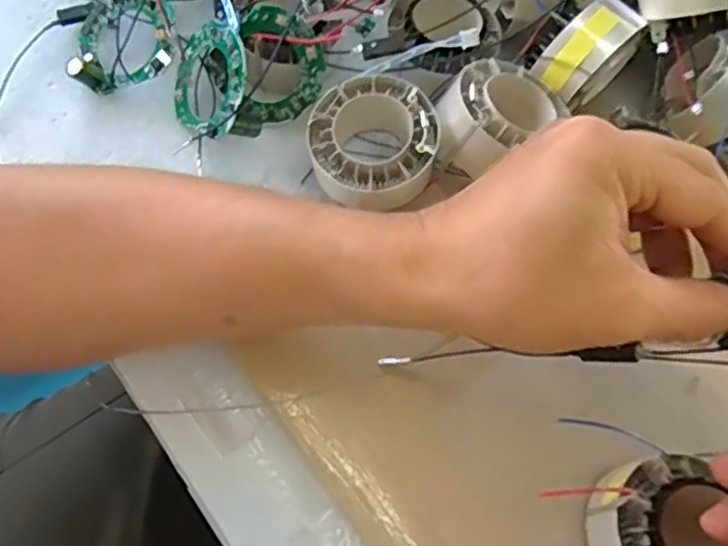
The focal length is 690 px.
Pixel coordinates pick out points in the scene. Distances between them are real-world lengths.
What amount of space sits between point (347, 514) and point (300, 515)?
2.1cm

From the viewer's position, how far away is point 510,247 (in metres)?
0.244

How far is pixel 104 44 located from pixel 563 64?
0.860 ft

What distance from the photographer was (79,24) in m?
0.388

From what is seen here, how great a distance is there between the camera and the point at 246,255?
0.874 feet

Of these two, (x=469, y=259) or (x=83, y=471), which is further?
(x=83, y=471)

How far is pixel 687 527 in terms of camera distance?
29.9 cm

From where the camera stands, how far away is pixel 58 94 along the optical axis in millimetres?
378

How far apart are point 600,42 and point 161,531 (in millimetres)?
444

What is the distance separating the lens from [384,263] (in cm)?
25.7

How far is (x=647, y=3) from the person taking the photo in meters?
0.375

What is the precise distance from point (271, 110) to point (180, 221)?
13.3 centimetres

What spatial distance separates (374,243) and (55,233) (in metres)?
0.133

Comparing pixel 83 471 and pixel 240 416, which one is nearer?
pixel 240 416

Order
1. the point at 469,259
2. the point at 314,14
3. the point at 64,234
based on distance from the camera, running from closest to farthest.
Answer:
the point at 469,259
the point at 64,234
the point at 314,14

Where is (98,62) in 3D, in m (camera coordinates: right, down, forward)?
(-0.156, -0.123, 0.378)

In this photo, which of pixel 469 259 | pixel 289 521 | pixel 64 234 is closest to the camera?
pixel 469 259

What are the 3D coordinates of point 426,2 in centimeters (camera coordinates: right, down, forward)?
(3.6, -15.8, 39.3)

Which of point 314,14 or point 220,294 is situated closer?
point 220,294

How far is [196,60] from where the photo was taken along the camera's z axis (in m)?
0.372

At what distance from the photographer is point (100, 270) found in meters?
0.276

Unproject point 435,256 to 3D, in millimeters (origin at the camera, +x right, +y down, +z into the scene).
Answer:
(25, -7, 255)

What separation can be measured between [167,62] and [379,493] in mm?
254
